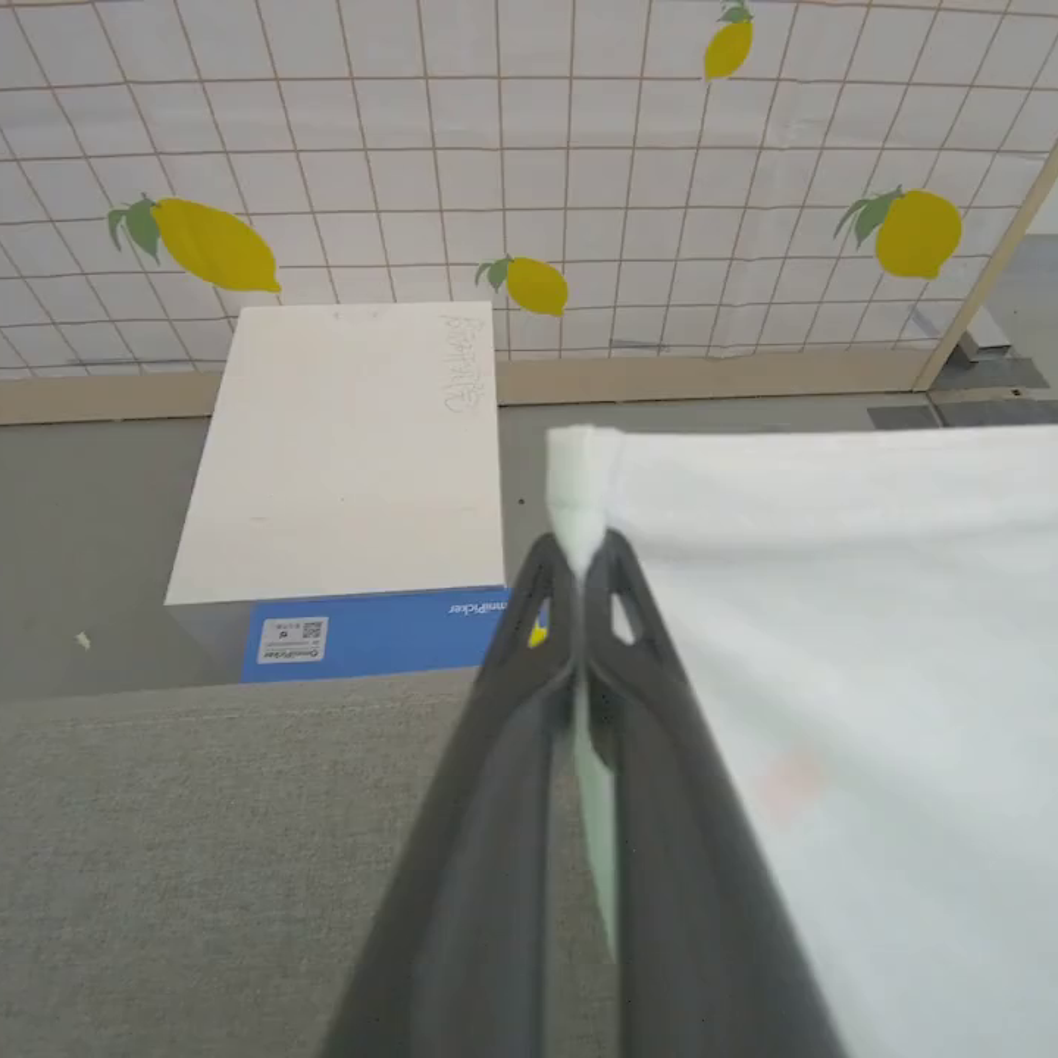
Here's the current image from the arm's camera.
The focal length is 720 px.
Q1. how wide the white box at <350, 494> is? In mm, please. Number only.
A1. 223

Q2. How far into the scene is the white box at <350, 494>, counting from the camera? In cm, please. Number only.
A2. 52.7

